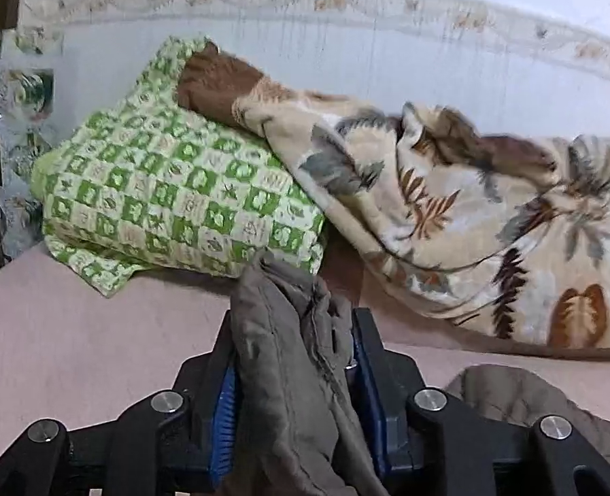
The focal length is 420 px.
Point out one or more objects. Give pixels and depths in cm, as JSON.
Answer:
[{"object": "pink sofa seat", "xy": [16, 356], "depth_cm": 44.7}, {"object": "leaf-print blanket", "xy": [506, 220], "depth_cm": 61.4}, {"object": "grey-brown padded jacket", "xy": [295, 411], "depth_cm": 8.7}, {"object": "green checked pillow", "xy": [173, 193], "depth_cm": 57.6}]

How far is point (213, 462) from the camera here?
0.231ft

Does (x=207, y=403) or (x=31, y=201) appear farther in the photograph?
(x=31, y=201)

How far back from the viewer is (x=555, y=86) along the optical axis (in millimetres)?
750

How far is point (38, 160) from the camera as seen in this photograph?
67.0 centimetres

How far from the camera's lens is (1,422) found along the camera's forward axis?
34.6 cm

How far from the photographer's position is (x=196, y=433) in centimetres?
7.5

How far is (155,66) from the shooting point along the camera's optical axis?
0.774 metres

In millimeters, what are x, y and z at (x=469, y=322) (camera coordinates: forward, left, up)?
(618, -259, -122)

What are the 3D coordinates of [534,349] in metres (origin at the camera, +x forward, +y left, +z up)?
(0.607, -0.380, -0.175)

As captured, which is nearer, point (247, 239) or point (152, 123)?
point (247, 239)

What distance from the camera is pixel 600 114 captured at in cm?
75.0

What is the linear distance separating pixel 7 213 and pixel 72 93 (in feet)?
1.139

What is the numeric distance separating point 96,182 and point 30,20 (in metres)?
0.667

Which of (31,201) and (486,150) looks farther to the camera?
(31,201)

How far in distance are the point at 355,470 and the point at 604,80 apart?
40.30 inches

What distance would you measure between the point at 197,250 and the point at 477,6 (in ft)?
2.432

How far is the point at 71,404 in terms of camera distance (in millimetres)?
406
